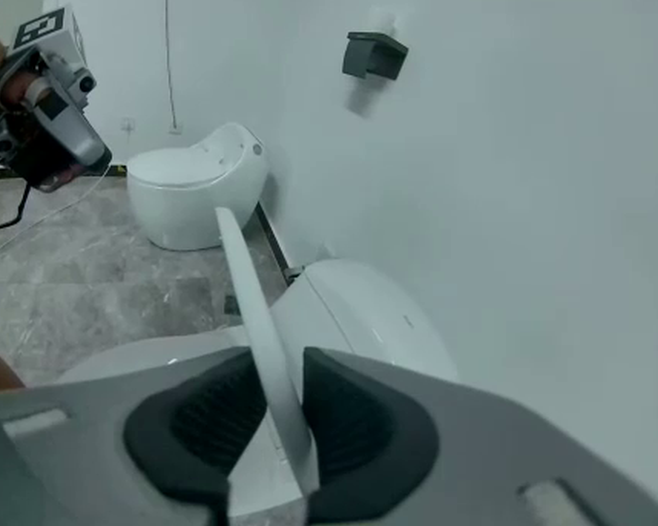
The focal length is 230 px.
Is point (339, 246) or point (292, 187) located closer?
point (339, 246)

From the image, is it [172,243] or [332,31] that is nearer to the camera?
[332,31]

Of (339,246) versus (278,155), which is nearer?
(339,246)

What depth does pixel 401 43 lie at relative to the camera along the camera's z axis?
478 millimetres

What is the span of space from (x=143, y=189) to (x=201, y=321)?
0.604 m

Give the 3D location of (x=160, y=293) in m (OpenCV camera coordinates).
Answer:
(-0.727, 0.157, 0.851)

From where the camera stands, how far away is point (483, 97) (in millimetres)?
399

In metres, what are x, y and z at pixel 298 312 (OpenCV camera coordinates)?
(-0.059, 0.099, 0.458)

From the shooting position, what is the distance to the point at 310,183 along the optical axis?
3.211 ft

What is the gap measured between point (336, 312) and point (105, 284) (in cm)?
102.8

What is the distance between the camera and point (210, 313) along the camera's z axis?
92.0 cm

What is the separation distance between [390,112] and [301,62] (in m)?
0.717

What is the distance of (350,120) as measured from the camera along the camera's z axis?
0.732 m

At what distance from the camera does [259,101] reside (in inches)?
50.21

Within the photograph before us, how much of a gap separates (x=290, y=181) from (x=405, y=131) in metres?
0.686

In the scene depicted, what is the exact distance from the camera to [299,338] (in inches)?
17.80

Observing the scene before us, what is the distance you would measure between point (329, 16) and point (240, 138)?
71.3 cm

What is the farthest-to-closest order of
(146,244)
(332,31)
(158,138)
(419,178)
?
(158,138)
(146,244)
(332,31)
(419,178)

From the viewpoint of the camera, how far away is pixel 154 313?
30.95 inches

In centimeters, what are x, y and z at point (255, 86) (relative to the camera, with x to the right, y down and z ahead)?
(-46.7, -119.9, 124.1)

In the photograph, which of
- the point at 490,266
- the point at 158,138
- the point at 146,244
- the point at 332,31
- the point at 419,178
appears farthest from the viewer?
the point at 158,138

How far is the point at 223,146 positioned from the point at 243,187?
0.252 m

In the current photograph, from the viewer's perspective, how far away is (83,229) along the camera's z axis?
0.804m
